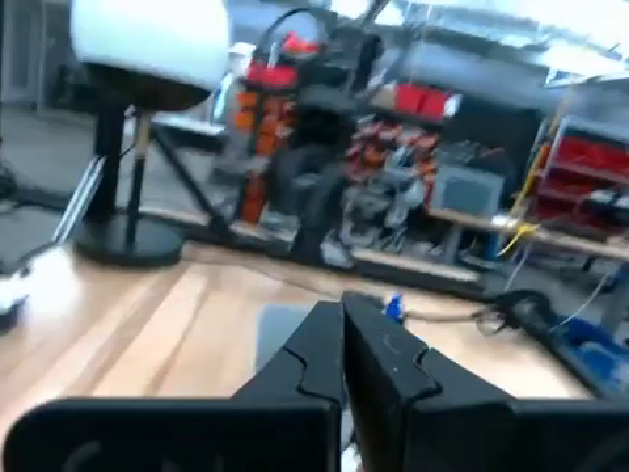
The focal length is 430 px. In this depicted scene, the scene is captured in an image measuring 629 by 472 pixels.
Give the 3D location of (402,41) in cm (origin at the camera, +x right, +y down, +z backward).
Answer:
(84.6, -186.8, -412.9)

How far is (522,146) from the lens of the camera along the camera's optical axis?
12.442ft

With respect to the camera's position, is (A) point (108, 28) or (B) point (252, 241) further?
(B) point (252, 241)

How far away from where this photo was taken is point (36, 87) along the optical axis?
443.6 centimetres

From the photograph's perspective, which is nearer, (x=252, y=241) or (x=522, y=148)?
(x=252, y=241)

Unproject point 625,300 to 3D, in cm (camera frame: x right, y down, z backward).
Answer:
(187.4, 39.2, -261.8)

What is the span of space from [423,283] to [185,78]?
50.6cm

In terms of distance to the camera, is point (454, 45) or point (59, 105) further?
point (59, 105)

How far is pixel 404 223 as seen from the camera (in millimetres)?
2298

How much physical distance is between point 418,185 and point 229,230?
1687 millimetres

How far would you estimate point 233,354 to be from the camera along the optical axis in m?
0.44

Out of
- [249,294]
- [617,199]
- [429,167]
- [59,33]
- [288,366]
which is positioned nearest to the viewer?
[288,366]

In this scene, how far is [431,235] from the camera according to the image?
247.5 cm

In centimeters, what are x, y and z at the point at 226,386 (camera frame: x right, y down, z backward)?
(-8.1, 13.8, -38.8)

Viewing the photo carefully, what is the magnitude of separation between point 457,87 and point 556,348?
403.5cm

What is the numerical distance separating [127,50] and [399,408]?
0.52 m

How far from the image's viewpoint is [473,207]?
2249mm

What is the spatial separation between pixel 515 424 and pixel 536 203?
423.2cm

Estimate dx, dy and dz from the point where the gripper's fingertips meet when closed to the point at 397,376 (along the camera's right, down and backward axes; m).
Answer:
(0.006, 0.002, 0.044)

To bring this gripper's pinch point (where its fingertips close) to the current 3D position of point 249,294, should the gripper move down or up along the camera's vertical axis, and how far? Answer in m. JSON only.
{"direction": "down", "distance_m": 0.061}

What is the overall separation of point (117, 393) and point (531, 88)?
15.310 feet

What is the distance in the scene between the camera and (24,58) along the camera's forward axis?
434.2cm

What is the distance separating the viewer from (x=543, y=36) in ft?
13.14

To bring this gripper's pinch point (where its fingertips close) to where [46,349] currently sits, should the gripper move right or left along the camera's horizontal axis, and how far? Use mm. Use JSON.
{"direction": "left", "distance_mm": 249}

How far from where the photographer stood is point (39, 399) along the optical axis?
319 mm

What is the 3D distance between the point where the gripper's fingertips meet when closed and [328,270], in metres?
0.63

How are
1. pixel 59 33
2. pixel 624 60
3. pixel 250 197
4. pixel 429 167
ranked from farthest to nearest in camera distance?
pixel 59 33 > pixel 624 60 > pixel 250 197 > pixel 429 167
